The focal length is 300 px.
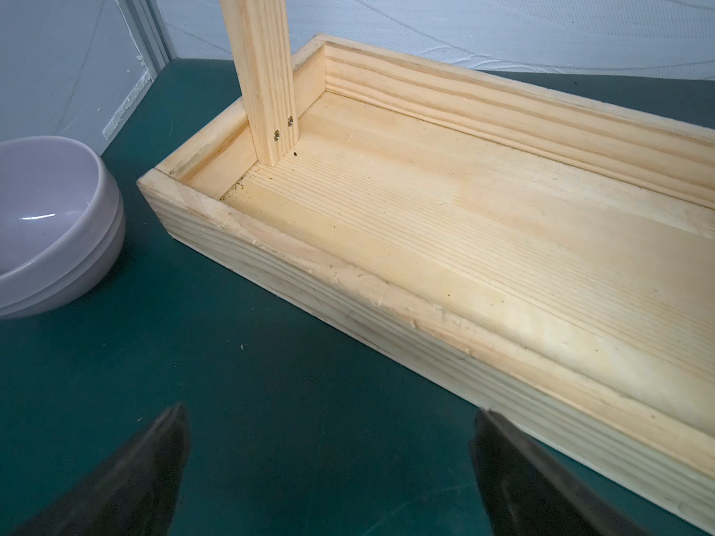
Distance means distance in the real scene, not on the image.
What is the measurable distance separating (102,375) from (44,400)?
0.031m

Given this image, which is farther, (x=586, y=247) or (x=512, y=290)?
(x=586, y=247)

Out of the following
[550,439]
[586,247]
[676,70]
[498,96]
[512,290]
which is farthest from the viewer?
[676,70]

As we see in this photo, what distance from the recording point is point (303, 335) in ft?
0.626

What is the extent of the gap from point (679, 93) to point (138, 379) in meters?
0.583

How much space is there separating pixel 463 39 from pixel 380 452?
41.6cm

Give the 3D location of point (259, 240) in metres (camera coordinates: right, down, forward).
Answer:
(-0.055, -0.014, 0.162)

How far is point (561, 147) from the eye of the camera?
0.876 ft

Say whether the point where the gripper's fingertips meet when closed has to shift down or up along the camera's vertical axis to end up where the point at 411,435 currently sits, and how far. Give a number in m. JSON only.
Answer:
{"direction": "down", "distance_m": 0.036}

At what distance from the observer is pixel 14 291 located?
137 mm

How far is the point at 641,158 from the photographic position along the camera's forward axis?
0.841 feet

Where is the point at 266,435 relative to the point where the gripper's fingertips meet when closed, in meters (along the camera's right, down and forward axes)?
(-0.041, 0.037, 0.065)

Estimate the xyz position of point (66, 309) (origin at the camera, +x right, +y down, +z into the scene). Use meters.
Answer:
(-0.199, 0.027, 0.189)

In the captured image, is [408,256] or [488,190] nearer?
[408,256]

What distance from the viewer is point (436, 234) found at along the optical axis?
0.761 feet

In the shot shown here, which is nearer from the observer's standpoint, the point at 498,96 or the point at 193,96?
the point at 498,96

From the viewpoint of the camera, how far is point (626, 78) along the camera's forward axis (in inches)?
14.95

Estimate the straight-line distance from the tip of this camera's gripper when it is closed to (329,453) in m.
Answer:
0.077

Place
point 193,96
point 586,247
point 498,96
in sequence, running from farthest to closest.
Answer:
point 193,96 → point 498,96 → point 586,247

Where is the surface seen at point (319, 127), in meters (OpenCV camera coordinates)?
(-0.038, -0.129, 0.288)

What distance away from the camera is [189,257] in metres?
0.215

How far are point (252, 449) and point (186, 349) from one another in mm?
71

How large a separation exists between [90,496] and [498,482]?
0.098m

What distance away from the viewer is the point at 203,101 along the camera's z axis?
1.064 ft

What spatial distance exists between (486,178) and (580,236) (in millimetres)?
79

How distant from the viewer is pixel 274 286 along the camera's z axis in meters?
0.192

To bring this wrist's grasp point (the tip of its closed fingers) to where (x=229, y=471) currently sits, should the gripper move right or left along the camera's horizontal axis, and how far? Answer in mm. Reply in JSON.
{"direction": "left", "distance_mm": 58}
